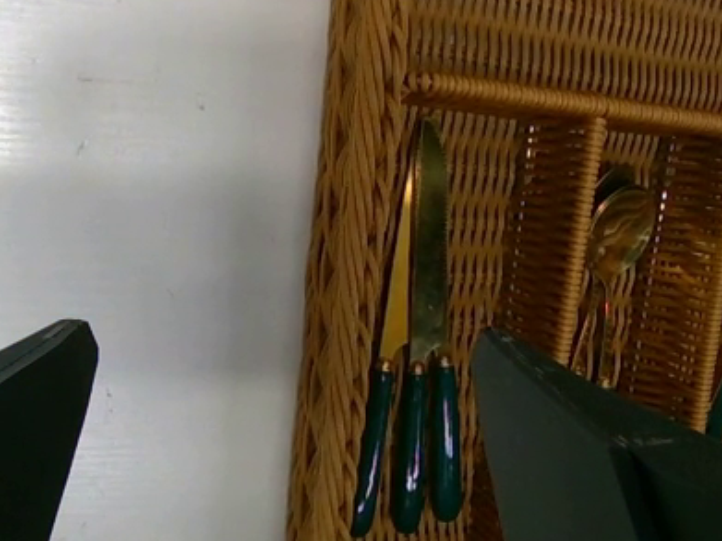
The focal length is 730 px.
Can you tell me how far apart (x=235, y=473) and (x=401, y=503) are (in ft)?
0.266

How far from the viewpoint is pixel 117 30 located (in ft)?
0.883

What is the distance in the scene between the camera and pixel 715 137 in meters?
0.339

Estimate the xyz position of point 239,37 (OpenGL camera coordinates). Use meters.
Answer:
(-0.049, 0.094, -0.289)

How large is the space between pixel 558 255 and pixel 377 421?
0.108 m

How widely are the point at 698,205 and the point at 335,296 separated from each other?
192mm

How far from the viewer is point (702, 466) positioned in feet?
0.263

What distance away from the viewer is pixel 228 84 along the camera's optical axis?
29.1cm

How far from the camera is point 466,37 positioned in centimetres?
32.5

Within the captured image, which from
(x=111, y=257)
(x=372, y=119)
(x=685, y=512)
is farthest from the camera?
(x=111, y=257)

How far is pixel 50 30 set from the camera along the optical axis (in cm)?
26.0

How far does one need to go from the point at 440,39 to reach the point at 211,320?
0.517 feet

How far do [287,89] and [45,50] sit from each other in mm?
96

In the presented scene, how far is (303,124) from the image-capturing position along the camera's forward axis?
307 millimetres

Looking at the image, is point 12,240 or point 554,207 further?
point 554,207

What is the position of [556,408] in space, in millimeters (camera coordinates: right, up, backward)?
(27, -19, -102)

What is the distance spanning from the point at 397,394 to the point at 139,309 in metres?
0.127

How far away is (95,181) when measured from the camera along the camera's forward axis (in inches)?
10.89

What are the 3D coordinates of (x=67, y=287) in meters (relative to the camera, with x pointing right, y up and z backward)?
(-0.116, -0.007, -0.280)

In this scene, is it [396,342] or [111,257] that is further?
[396,342]

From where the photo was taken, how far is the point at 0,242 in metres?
0.267

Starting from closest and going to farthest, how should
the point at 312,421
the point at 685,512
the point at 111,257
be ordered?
the point at 685,512 < the point at 111,257 < the point at 312,421
